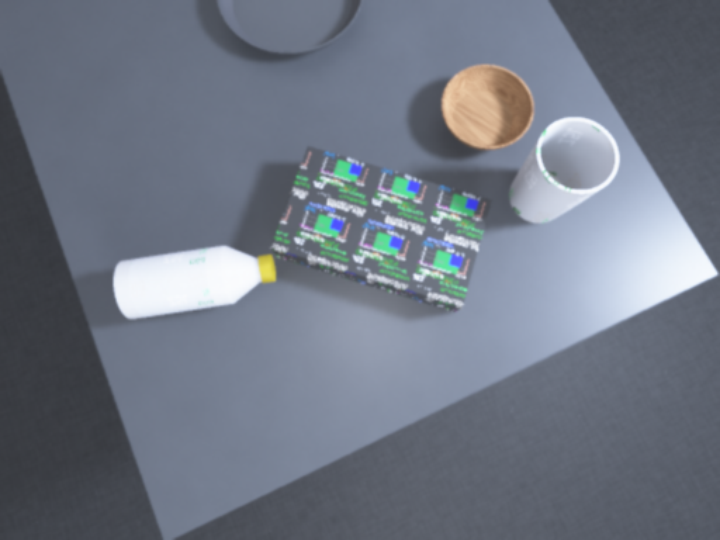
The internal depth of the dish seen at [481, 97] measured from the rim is 2.8 centimetres.
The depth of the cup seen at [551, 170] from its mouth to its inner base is 10.9 centimetres.
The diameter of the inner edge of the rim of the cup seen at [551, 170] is 7.4 centimetres.
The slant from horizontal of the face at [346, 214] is 0°.
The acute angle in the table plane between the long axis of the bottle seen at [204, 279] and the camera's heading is 82°.
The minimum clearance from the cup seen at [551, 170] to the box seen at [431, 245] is 3.3 centimetres.
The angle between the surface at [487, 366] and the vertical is 90°.
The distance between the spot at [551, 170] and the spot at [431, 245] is 18.3 centimetres.
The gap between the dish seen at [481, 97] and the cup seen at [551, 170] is 2.8 centimetres.
